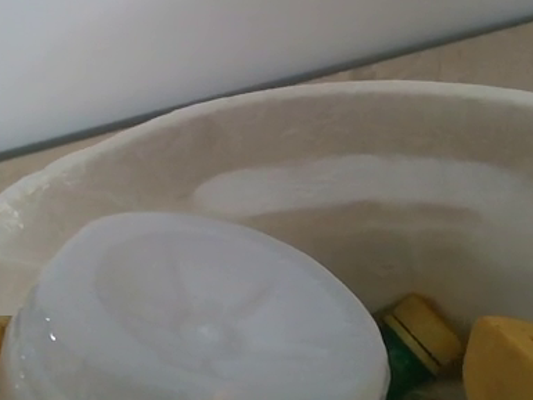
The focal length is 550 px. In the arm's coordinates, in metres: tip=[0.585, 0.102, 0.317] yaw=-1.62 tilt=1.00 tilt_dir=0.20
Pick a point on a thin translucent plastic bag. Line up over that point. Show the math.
Thin translucent plastic bag: pixel (526, 205)
Spot straight below the gripper: (245, 342)
Offset right in the picture: about 0.052 m
Offset up in the picture: about 0.030 m
Picture right, in the arm's axes = (cos(yaw), sin(yaw)) = (cos(-1.62), sin(-1.62)) = (-0.049, -0.999)
Picture up, in the arm's axes = (-sin(yaw), cos(yaw)) = (0.999, -0.049)
Move = offset right * picture right + offset up * picture up = 0.052 * (-0.049, -0.999) + 0.030 * (0.999, -0.049) = (0.027, -0.053) m
New position = tip + move = (0.585, 0.102) + (0.027, -0.053) = (0.612, 0.049) m
Length of the move = sqrt(0.027^2 + (-0.053)^2) = 0.059 m
Lined up before the move (within 0.02 m)? 0.059 >= 0.02, so no
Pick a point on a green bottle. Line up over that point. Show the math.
Green bottle: pixel (421, 342)
Spot straight below the gripper: (245, 342)
Offset right in the picture: about 0.018 m
Offset up in the picture: about 0.021 m
Picture right, in the arm's axes = (cos(yaw), sin(yaw)) = (cos(-1.62), sin(-1.62)) = (-0.049, -0.999)
Picture up, in the arm's axes = (-sin(yaw), cos(yaw)) = (0.999, -0.049)
Move = offset right * picture right + offset up * picture up = 0.018 * (-0.049, -0.999) + 0.021 * (0.999, -0.049) = (0.020, -0.019) m
New position = tip + move = (0.585, 0.102) + (0.020, -0.019) = (0.605, 0.083) m
Length of the move = sqrt(0.020^2 + (-0.019)^2) = 0.028 m
Lined up before the move (within 0.02 m)? 0.028 >= 0.02, so no
